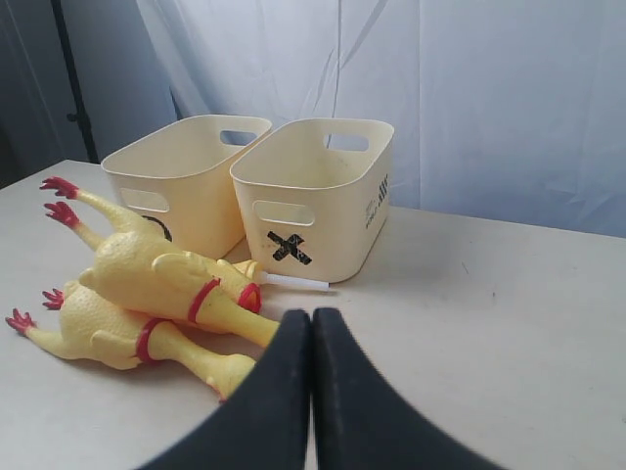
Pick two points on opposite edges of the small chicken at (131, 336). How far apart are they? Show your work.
Actual size ≈ 6.2 cm
Edges: (118, 369), (142, 313)
Size in the image = √((142 - 118)² + (369 - 313)²) = 61 px
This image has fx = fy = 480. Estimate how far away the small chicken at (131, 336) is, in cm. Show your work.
Depth = focal length × actual size / size in the image = 480 × 6.2 / 61 = 48.8 cm
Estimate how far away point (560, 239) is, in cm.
66.2
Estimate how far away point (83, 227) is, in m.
0.539
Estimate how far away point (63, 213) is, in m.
0.541
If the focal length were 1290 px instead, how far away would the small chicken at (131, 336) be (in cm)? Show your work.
Depth = focal length × actual size / size in the image = 1290 × 6.2 / 61 = 131.1 cm
